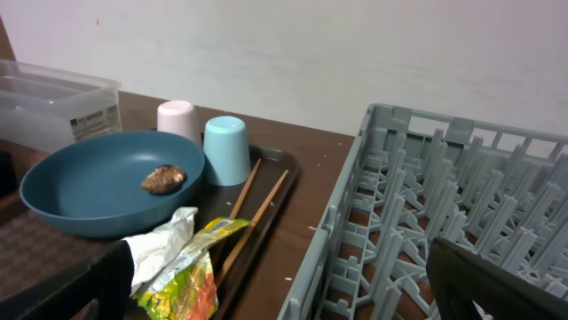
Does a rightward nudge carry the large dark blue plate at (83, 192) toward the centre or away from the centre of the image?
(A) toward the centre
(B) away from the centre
A
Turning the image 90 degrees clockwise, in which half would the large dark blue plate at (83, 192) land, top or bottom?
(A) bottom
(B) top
B
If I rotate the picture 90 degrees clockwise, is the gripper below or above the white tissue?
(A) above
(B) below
B
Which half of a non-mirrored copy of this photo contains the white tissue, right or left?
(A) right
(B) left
B
